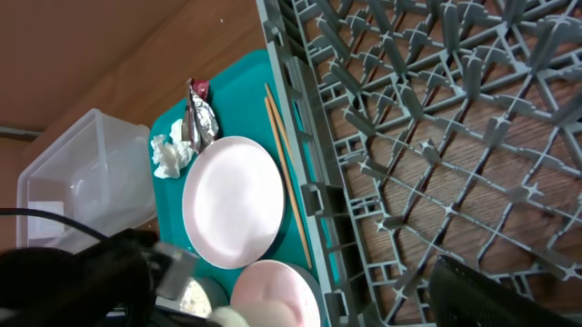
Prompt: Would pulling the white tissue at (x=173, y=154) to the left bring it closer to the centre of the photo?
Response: no

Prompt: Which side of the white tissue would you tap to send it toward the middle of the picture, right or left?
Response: left

